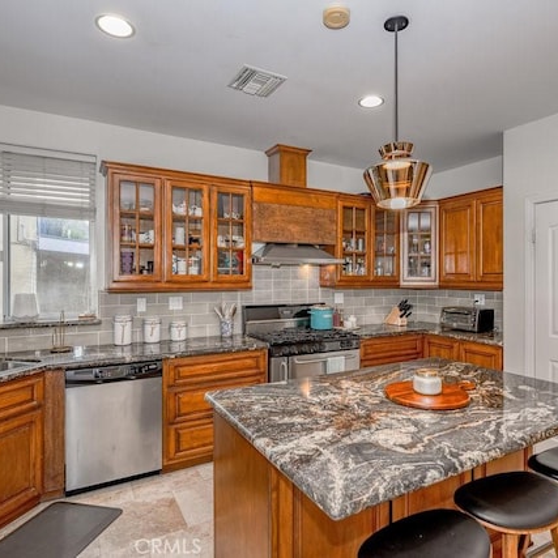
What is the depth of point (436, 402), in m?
1.776
